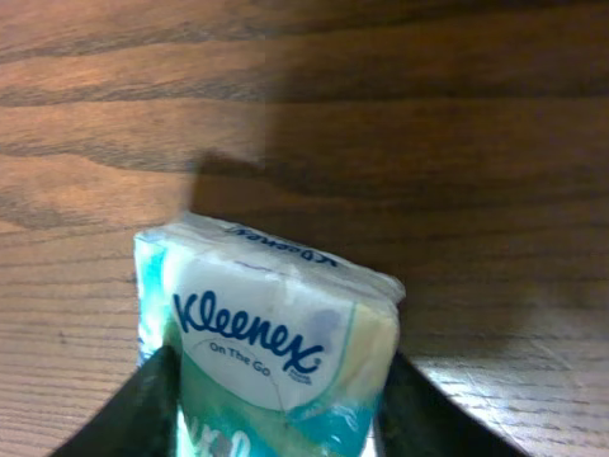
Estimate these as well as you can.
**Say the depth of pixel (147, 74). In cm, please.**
I'd estimate 9.4 cm.

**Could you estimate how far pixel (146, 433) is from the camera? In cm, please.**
Depth: 5.9 cm.

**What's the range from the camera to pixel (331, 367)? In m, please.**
Depth: 0.069 m.

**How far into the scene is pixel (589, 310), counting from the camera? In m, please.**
Close to 0.088 m.

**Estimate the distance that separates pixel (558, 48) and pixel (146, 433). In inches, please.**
Straight line: 3.7 in.

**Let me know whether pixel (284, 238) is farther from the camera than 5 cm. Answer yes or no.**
Yes.

